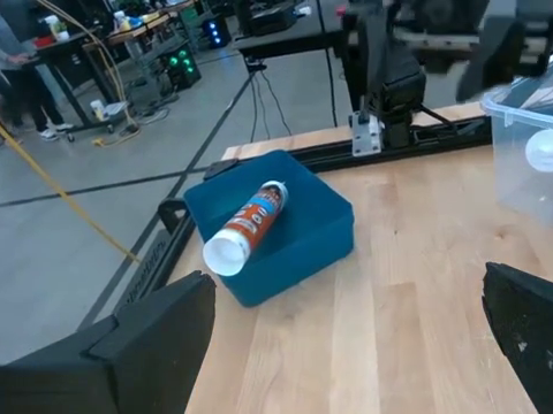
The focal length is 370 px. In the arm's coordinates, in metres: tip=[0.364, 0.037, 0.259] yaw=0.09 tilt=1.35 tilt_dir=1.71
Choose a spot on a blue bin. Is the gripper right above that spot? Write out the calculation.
Blue bin: pixel (307, 240)
Where the gripper would land: below the picture
Offset right in the picture ≈ -0.062 m
Offset up in the picture ≈ 0.274 m
Picture right, in the arm's axes = (cos(yaw), sin(yaw)) = (cos(0.09), sin(0.09)) = (0.996, 0.090)
Picture up, in the arm's axes = (-sin(yaw), cos(yaw)) = (-0.090, 0.996)
Move = offset right · picture right + offset up · picture up = -0.062 · (0.996, 0.090) + 0.274 · (-0.090, 0.996) = (-0.086, 0.267) m
Goal = tip + move = (0.364, 0.037) + (-0.086, 0.267) = (0.278, 0.304) m
Length of the move = √((-0.086)² + 0.267²) = 0.281 m
Lined up (within 0.02 m)? 0.281 ≥ 0.02, so no
